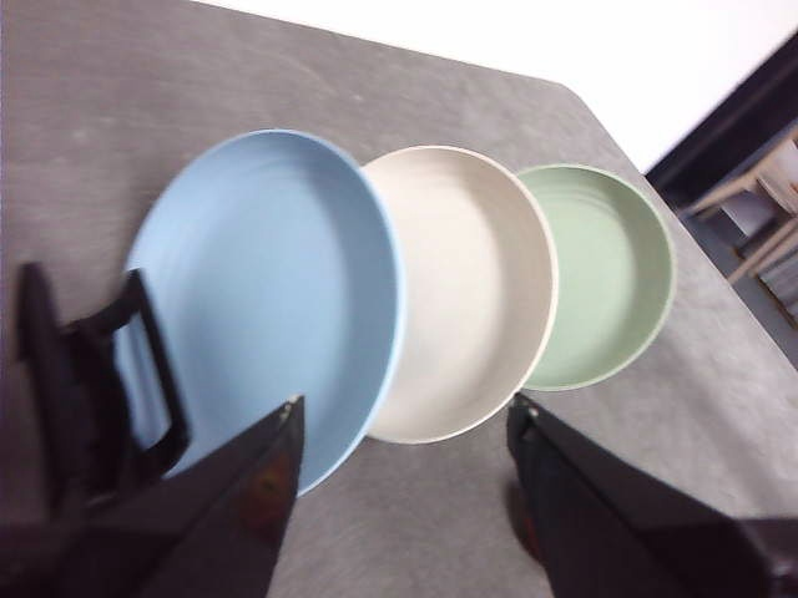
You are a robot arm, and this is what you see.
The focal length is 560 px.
Question: sideways offset the blue plate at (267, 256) vs gripper
Report lengths in centimetres. Answer in JSON. Positive means left.
Answer: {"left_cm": 8.2}

Question: Distance from the jaw tips to the blue plate along the approach axis (centimetres)? Answer in JSON.
Answer: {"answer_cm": 20.3}

